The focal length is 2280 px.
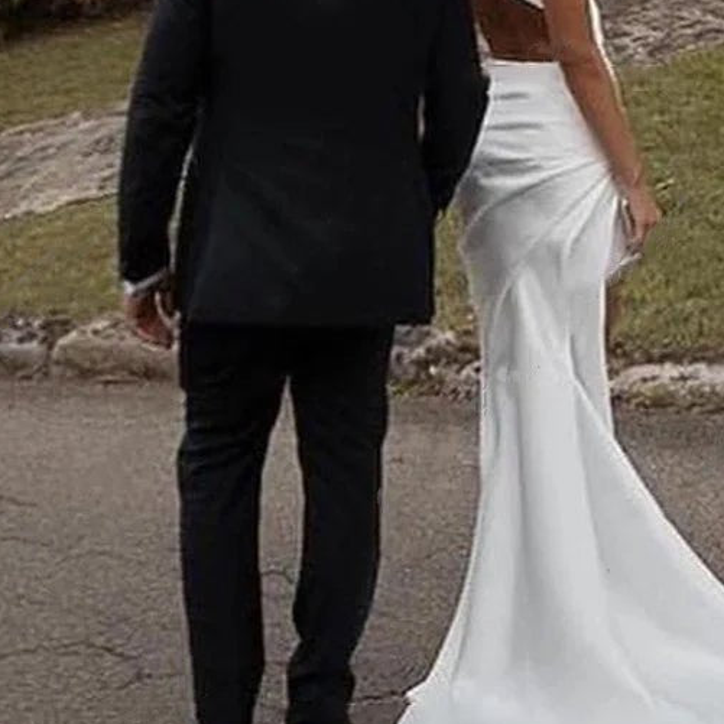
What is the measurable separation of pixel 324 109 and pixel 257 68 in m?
0.13

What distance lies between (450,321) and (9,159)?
3.58m

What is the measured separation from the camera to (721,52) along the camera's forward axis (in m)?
10.0

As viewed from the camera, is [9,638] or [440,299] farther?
[440,299]

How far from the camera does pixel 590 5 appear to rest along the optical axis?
13.8ft

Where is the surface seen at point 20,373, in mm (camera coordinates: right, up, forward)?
(-1117, -38, 7521)

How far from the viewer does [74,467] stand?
21.2 ft

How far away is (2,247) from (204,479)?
184 inches

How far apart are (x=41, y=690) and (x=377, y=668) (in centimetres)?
71

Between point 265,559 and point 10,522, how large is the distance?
84 cm

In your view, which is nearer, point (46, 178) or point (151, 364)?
point (151, 364)

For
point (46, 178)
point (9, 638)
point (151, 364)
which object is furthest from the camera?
point (46, 178)

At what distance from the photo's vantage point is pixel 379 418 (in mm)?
4129

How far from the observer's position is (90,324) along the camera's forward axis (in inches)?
298

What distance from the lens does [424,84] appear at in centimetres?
392

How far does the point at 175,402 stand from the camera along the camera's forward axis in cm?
706

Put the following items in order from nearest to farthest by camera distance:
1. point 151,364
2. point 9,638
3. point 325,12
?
point 325,12, point 9,638, point 151,364

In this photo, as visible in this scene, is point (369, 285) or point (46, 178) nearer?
point (369, 285)

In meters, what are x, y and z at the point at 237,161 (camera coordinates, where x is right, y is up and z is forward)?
(-0.21, 0.34, 3.84)

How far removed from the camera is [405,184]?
394cm

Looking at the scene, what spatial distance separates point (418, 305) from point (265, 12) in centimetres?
58

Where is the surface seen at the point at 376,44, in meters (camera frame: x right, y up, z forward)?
(0.02, 0.53, 3.81)

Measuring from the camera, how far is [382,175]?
3896mm
